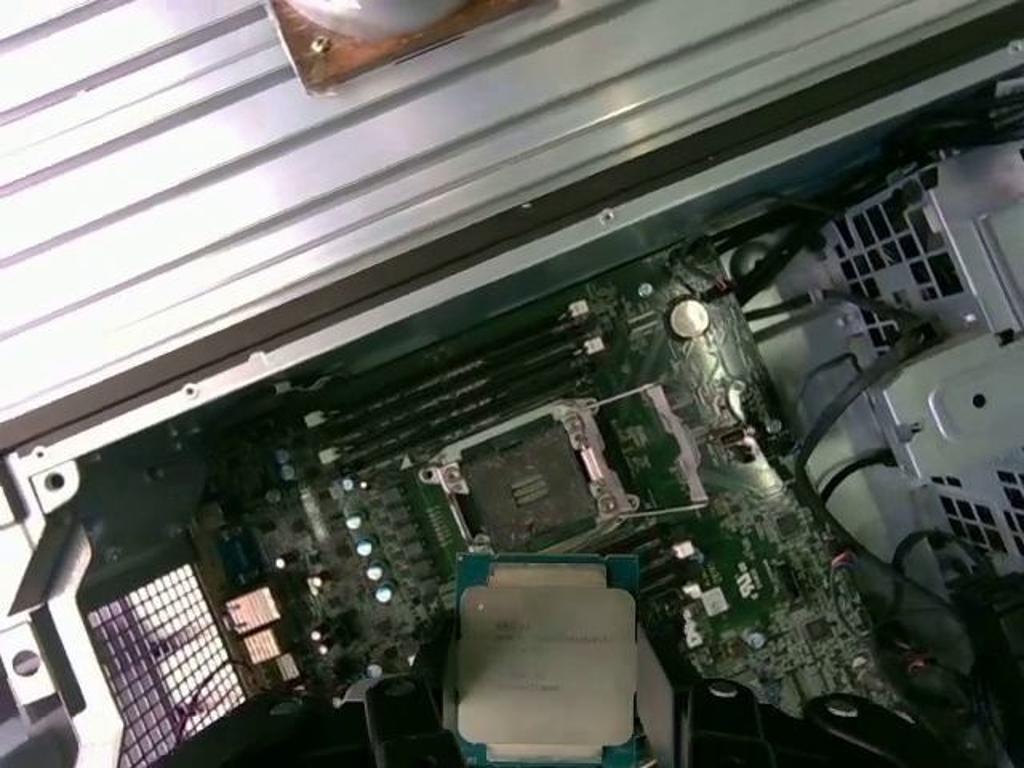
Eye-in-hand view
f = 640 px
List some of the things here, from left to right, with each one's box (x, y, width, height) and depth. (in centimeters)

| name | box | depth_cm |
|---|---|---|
| metal computer case | [0, 11, 1016, 751] | 19.3 |
| green motherboard | [198, 250, 692, 464] | 34.3 |
| copper heatsink | [270, 0, 274, 94] | 35.6 |

